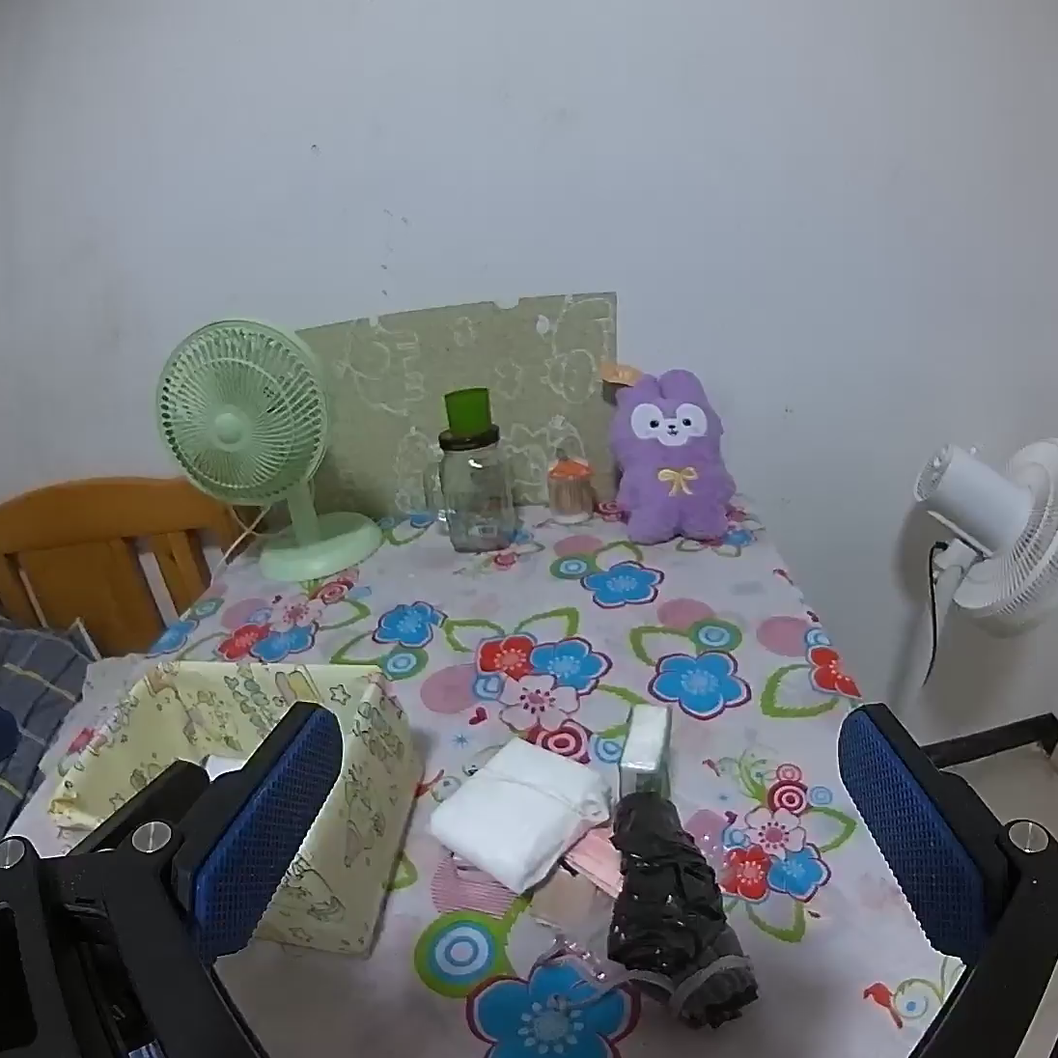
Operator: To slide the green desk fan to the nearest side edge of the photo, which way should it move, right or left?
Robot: left
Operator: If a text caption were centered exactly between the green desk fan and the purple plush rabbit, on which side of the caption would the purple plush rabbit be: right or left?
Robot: right
